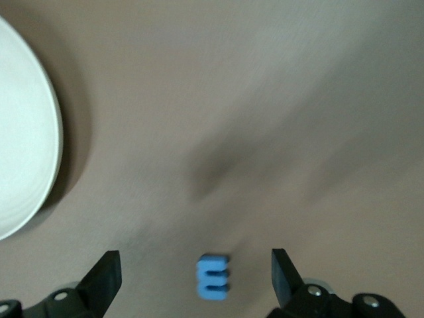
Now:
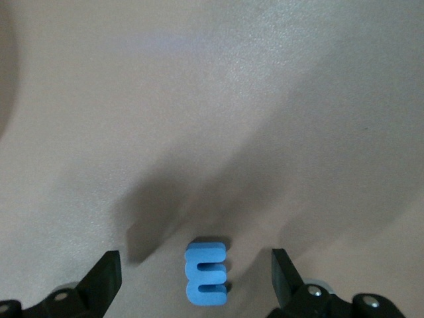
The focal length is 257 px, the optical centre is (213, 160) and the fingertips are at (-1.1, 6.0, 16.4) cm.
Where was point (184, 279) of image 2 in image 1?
[194, 281]
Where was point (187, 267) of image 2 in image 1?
[198, 273]
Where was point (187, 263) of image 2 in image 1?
[197, 270]
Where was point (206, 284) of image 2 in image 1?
[211, 285]
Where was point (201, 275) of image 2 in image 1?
[208, 279]
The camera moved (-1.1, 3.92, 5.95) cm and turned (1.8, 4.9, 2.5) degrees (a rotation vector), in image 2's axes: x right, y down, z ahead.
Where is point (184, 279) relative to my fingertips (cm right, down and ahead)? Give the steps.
Match in image 1: (194, 281)
Lens distortion: small, but the shift is too small to rely on once the turn is undone
Estimated depth ≈ 15.8 cm
Right of the camera = (x - centre x) * depth / focal length = (184 - 213) * 15.8 / 257 = -1.8 cm
Down from the camera = (y - centre y) * depth / focal length = (279 - 160) * 15.8 / 257 = 7.3 cm
From the fingertips = (right, down, depth) - fingertips = (-1.8, 7.3, 15.8) - (-1.1, 6.0, 16.4) = (-0.7, 1.3, -0.6) cm
Is that point where the fingertips would close? maybe
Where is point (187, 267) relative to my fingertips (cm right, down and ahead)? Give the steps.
Match in image 1: (198, 273)
Lens distortion: small
Without the rotation = (198, 273) rotated by (-1.8, -4.9, -2.5) degrees = (181, 285)
Shift in y = 285 - 267 = 18 px
Pixels from centre = 285 - 160 = 125 px
Depth = (focal length * move down - pixels from centre * move ahead) / shift = (257 * 3.92 - 125 * 5.95) / 18 = (1007.44 - 743.75) / 18 = 263.69 / 18 = 14.6 cm
Right of the camera = (x - centre x) * depth / focal length = (187 - 213) * 14.6 / 257 = -1.5 cm
Down from the camera = (y - centre y) * depth / focal length = (267 - 160) * 14.6 / 257 = 6.1 cm
From the fingertips = (right, down, depth) - fingertips = (-1.5, 6.1, 14.6) - (-1.1, 6.0, 16.4) = (-0.4, 0.1, -1.8) cm
Is that point where the fingertips would close? yes
